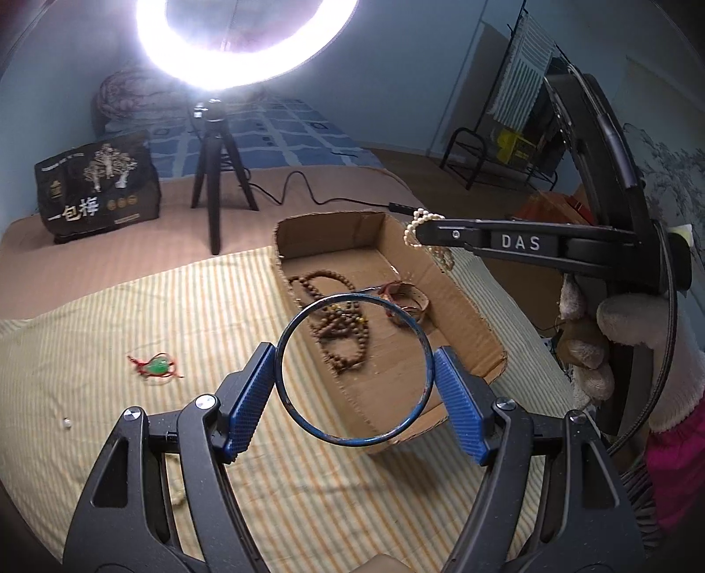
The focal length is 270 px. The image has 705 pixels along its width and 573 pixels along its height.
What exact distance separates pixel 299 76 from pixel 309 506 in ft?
5.652

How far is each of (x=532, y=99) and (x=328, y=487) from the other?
2.355 m

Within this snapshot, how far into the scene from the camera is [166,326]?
0.235m

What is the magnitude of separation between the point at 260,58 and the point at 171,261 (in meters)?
0.273

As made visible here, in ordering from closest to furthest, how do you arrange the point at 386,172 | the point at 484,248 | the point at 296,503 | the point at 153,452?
1. the point at 153,452
2. the point at 484,248
3. the point at 296,503
4. the point at 386,172

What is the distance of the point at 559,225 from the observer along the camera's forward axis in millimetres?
81

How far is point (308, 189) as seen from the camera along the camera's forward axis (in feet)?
1.614

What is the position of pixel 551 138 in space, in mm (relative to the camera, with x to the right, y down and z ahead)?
(1530, -1077, 1470)

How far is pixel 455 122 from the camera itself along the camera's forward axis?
1816 millimetres

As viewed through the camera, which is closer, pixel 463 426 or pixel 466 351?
pixel 463 426

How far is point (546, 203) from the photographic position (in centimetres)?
122.8

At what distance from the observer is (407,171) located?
5.190ft

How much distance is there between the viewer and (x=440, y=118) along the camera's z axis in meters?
1.758

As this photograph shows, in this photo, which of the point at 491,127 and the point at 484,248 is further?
the point at 491,127

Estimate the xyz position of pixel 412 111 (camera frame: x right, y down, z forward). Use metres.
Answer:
(0.424, -1.192, 1.651)

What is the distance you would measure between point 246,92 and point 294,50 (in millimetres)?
837

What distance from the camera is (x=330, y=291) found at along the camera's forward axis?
316mm
